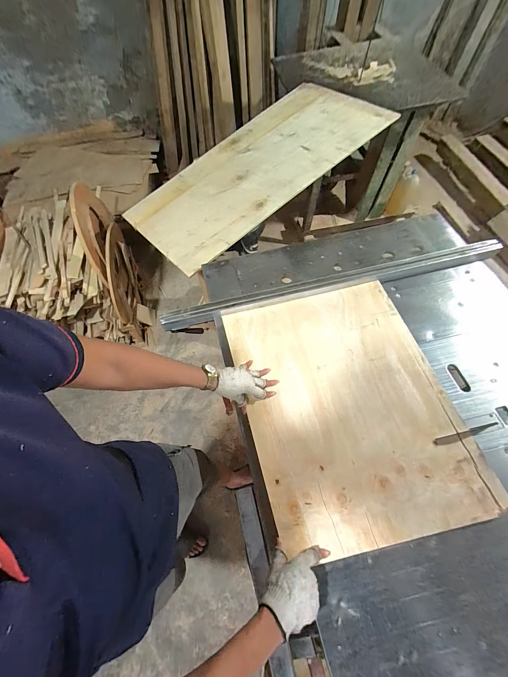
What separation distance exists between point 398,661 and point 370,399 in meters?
0.476

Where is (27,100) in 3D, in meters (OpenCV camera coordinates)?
(-1.561, -1.597, 1.883)

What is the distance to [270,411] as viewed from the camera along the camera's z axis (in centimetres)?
66.5

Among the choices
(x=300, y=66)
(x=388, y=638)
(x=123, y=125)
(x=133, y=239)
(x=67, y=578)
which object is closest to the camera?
(x=67, y=578)

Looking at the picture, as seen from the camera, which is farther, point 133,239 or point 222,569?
point 133,239

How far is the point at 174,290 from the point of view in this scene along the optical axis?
1.682 metres

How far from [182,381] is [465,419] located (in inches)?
26.32

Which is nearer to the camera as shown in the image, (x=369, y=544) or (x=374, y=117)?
(x=369, y=544)

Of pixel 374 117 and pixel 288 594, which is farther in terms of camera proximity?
pixel 374 117

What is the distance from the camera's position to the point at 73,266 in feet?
3.594

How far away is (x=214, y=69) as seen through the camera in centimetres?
179.0

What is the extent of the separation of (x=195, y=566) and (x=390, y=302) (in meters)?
1.217

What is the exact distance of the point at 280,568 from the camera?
0.465 meters

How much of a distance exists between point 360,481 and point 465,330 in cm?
51.3

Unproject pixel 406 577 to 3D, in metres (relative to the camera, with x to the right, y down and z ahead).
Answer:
(0.292, 0.469, 0.509)

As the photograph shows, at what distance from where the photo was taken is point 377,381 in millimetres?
708

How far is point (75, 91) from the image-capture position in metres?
1.796

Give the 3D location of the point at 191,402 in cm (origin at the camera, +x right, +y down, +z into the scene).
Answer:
(-33.5, 34.9, 135.6)

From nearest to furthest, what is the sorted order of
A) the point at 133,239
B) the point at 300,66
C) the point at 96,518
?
the point at 96,518
the point at 300,66
the point at 133,239

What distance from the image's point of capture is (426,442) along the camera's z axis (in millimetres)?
635

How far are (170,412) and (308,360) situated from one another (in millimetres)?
886

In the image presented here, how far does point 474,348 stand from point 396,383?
0.808ft

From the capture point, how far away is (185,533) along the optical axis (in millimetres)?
1009
